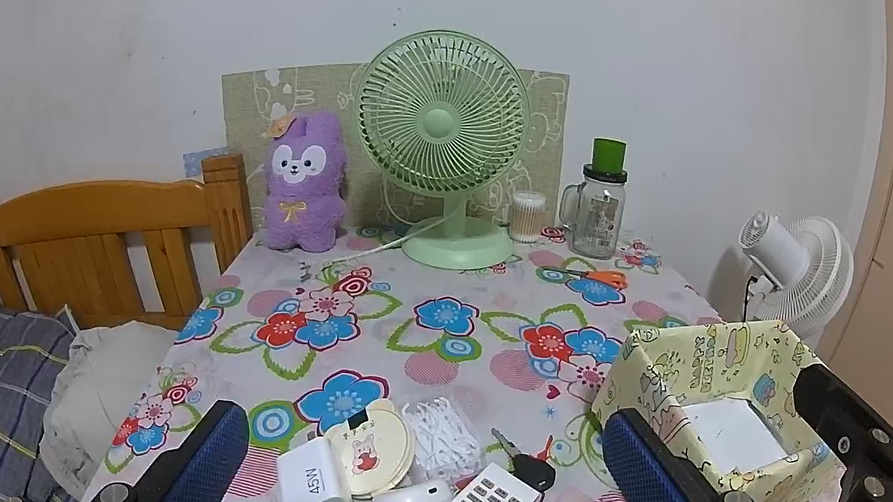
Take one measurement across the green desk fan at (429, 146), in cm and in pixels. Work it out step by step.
Actual size ≈ 20.0 cm
Endpoints: (361, 138), (516, 158)
Size in the image = √((516 - 361)² + (158 - 138)²) = 156 px
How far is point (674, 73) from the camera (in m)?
0.638
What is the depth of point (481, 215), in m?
0.770
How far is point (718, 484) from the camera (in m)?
0.177
